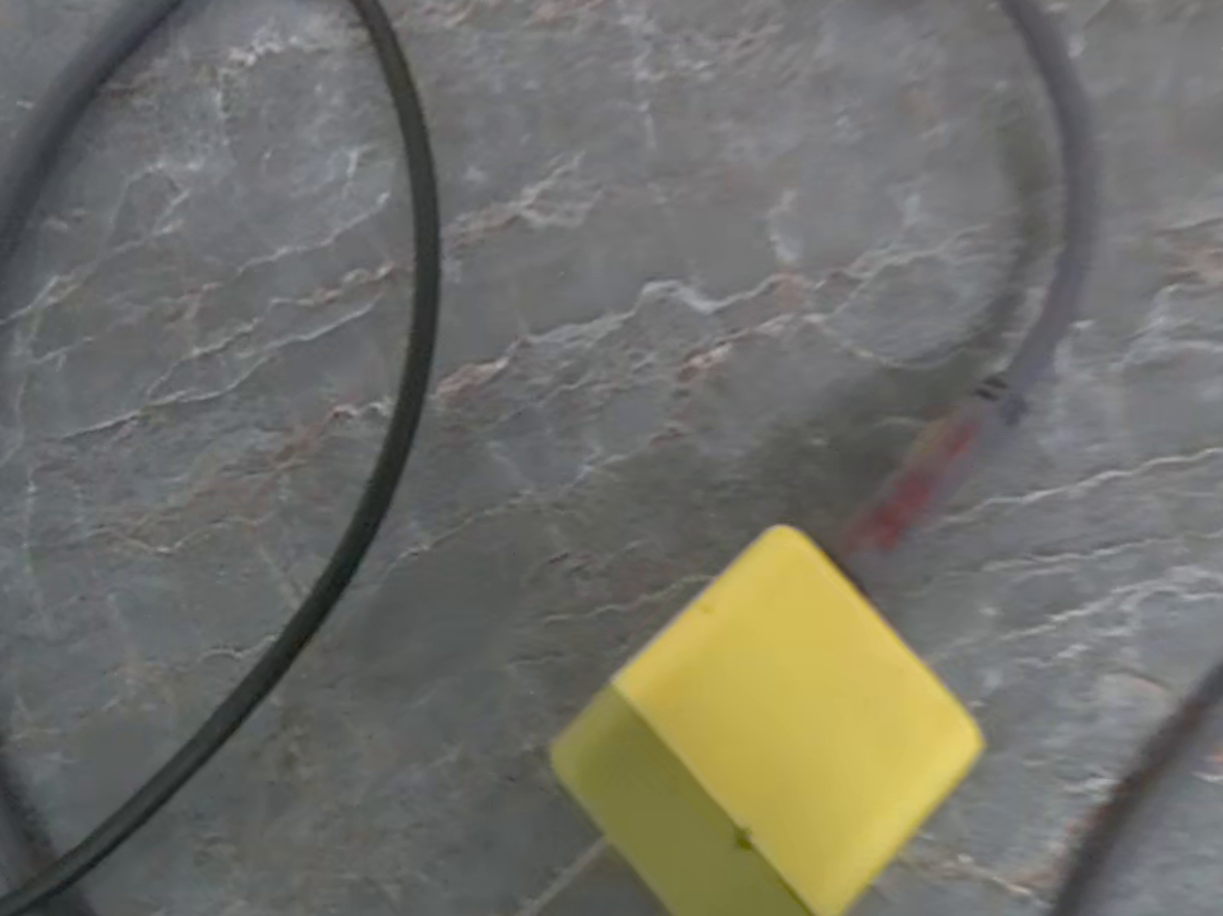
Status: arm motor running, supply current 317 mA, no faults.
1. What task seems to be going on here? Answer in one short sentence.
The task isn't clear, but the camera may be moving in on the yellow cube.
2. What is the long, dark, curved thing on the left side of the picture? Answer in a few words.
A dark cable
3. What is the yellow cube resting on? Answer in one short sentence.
The yellow cube is on a grey, stone-like surface with pale veins.
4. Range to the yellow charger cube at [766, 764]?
About 5.0 inches.
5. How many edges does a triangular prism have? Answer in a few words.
Nine edges
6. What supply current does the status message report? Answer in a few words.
317 mA
